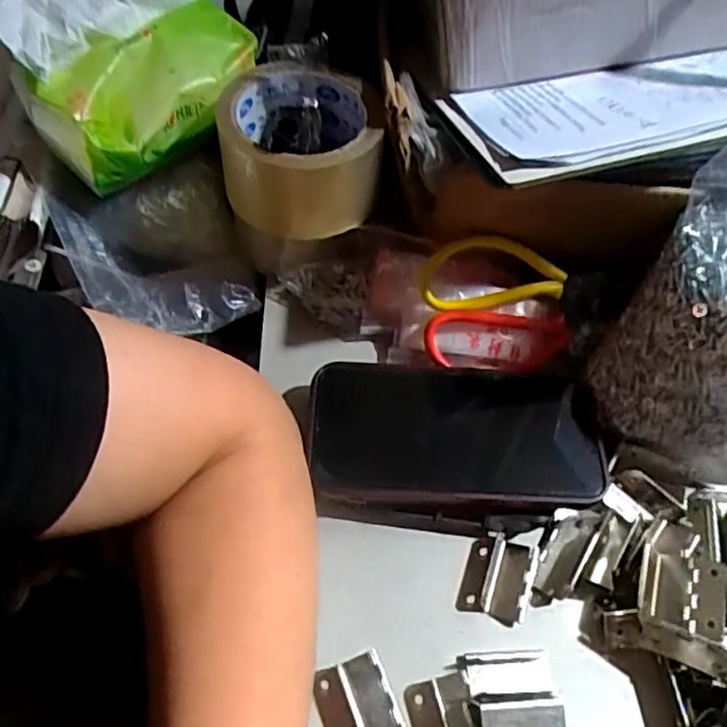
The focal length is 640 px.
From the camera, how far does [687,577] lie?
0.321 metres

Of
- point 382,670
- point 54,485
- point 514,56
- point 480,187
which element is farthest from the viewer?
point 514,56

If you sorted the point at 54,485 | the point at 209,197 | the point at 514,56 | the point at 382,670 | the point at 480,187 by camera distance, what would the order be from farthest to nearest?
the point at 209,197 → the point at 514,56 → the point at 480,187 → the point at 382,670 → the point at 54,485

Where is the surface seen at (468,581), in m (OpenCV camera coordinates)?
(0.055, 0.115, 0.337)

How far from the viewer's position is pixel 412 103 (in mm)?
353

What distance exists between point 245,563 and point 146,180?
10.29 inches

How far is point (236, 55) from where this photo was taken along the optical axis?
37.4 centimetres

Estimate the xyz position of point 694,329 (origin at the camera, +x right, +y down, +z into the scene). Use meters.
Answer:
(0.166, -0.017, 0.322)

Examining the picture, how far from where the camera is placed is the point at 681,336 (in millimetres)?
327

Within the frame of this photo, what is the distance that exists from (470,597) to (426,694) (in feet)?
0.171

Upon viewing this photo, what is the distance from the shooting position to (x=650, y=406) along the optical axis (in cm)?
35.0

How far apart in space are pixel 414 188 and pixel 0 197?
0.829ft

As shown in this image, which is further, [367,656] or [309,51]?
[309,51]

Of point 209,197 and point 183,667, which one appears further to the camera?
point 209,197

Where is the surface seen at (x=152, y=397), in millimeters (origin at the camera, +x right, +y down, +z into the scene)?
(-85, 14, 258)

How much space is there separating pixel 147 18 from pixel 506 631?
0.395 m

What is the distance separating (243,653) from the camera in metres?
0.256

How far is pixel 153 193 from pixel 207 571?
253mm

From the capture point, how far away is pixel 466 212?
14.75 inches

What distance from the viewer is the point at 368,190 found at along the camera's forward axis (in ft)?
1.256

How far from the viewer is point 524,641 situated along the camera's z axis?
32.2 centimetres

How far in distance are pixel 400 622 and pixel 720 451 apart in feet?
0.653

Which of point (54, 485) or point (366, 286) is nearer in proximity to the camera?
point (54, 485)
